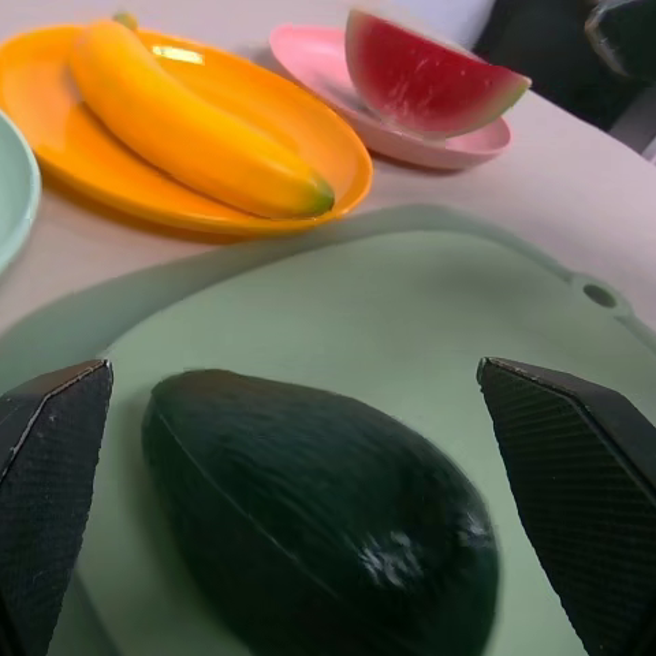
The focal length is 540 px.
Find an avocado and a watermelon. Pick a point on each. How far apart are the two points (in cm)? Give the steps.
Avocado: at (332, 536), depth ≈ 9.5 cm
Watermelon: at (432, 89), depth ≈ 36.6 cm
Difference across the image ≈ 23.2 cm
Depth difference = 36.6 − 9.5 = 27.1 cm
Total distance = √(difference across the image² + depth difference²) = √(23.2² + 27.1²) = 35.7 cm
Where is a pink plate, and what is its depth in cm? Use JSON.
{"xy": [308, 51], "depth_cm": 43.1}
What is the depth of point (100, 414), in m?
0.094
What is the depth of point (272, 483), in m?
0.102
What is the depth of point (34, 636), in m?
0.066
